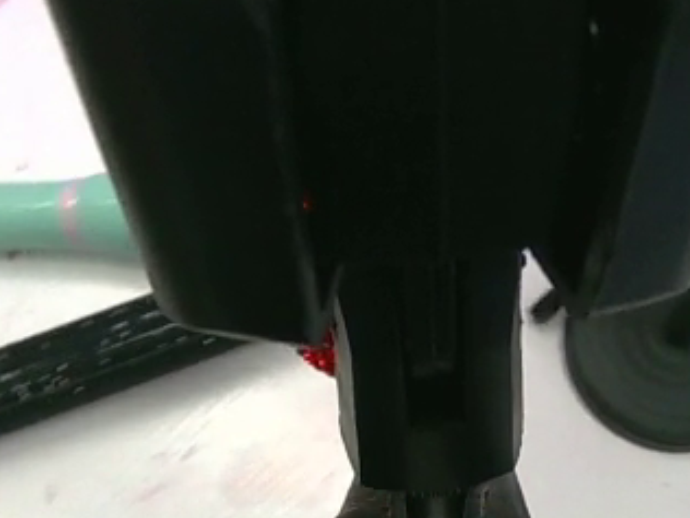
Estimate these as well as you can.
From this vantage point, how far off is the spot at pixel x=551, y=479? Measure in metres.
0.39 metres or so.

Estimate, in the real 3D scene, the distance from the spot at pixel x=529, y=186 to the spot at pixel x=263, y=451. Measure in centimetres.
Looks like 37 centimetres.

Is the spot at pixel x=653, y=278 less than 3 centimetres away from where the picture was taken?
no

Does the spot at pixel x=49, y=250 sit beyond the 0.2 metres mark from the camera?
yes

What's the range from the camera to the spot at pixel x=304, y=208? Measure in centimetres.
Somewhere near 6 centimetres.

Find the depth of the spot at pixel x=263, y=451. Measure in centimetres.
42 centimetres or so.

